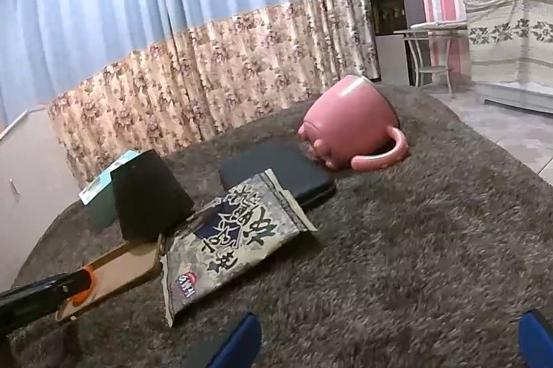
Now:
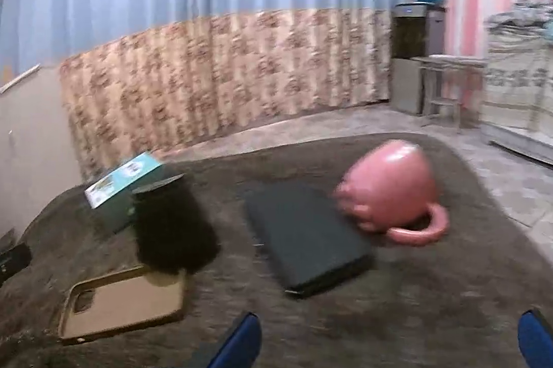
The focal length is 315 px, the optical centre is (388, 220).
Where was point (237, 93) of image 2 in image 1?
[227, 98]
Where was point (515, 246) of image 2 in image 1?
[487, 156]
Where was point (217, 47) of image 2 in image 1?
[199, 58]
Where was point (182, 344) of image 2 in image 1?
[155, 296]
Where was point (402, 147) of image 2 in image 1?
[353, 81]
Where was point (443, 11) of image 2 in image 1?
out of view
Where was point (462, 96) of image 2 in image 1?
[450, 62]
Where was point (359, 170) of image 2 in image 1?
[313, 111]
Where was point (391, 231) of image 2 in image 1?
[353, 161]
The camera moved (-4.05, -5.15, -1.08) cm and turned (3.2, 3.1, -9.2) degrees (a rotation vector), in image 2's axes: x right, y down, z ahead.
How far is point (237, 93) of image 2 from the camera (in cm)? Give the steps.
In image 1: (227, 98)
Lens distortion: too large to triangulate
Depth ≈ 205.2 cm
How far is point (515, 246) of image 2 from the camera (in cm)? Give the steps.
In image 1: (487, 156)
Lens distortion: too large to triangulate
Depth ≈ 27.8 cm
